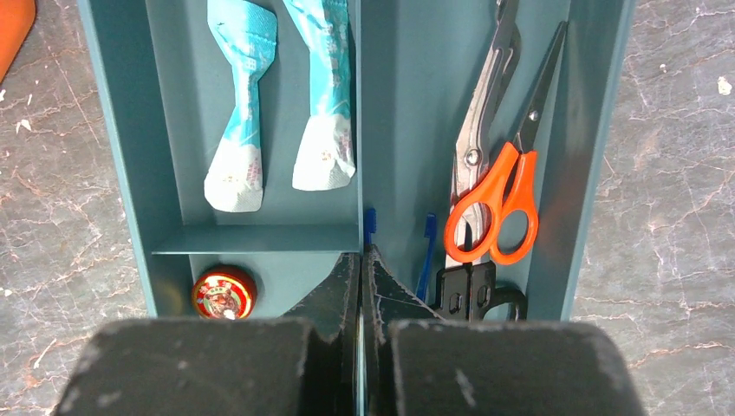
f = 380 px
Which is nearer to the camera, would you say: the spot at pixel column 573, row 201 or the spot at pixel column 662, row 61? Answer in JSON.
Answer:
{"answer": "spot at pixel column 573, row 201"}
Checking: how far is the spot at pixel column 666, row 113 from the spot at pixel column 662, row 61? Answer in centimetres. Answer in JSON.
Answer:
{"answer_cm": 2.9}
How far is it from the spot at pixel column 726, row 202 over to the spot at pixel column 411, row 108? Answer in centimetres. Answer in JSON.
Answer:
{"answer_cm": 21.1}
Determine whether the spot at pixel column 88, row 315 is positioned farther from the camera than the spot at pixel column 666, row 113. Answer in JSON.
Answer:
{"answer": true}
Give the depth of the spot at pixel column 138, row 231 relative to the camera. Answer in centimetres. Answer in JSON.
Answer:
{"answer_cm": 12.5}
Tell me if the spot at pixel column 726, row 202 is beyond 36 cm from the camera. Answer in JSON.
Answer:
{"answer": false}
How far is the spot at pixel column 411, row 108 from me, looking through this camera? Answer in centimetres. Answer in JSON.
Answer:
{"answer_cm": 14.2}
